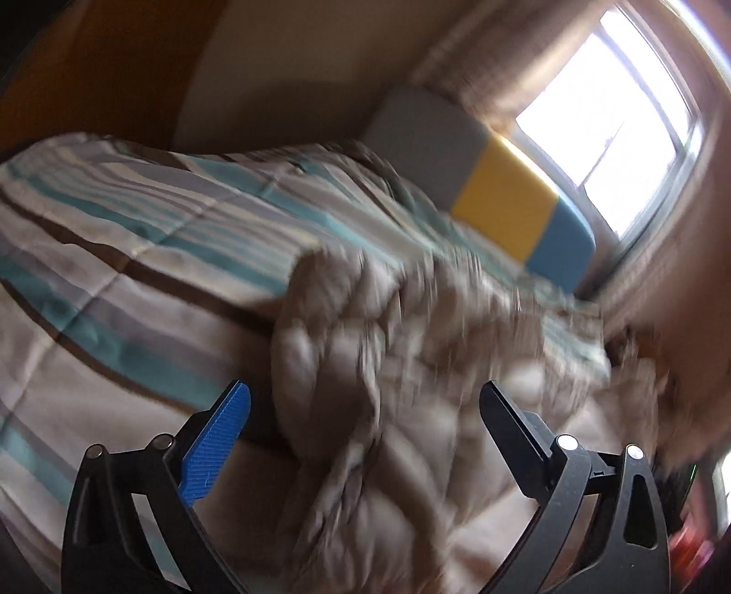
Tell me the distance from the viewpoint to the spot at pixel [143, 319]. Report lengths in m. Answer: Approximately 0.156m
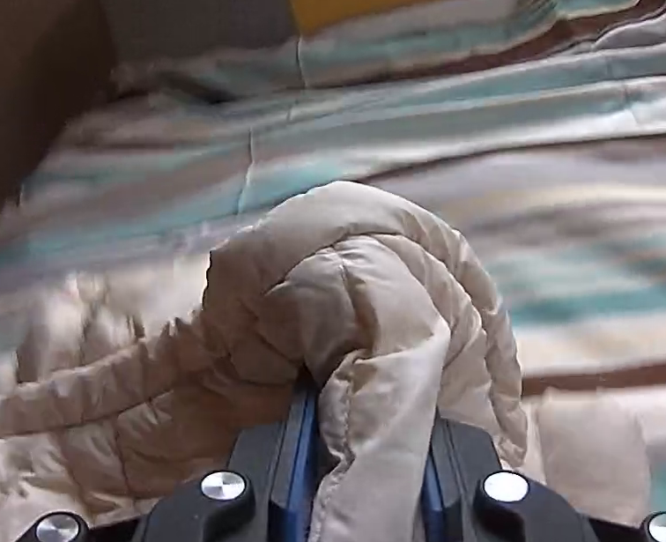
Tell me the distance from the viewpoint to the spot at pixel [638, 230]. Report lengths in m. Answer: Approximately 0.299m
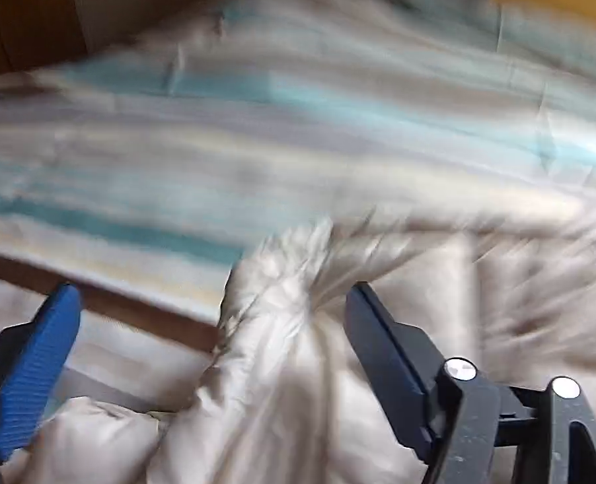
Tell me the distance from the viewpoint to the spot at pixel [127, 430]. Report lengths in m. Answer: Approximately 0.146m
